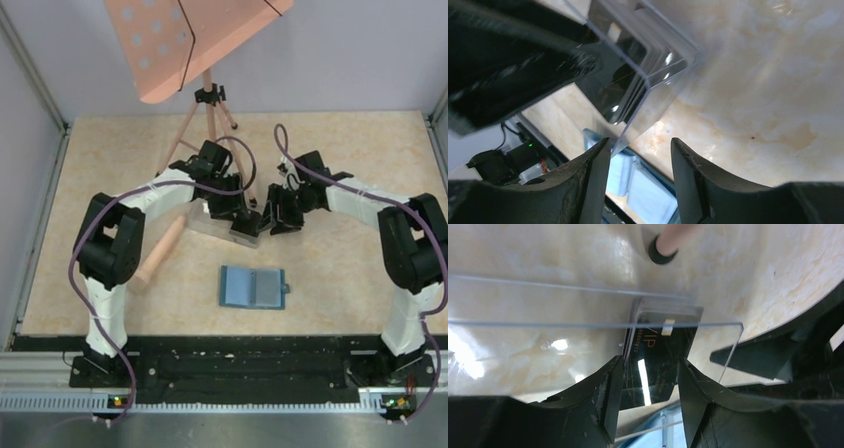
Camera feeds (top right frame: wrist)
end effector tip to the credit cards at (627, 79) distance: 5 centimeters
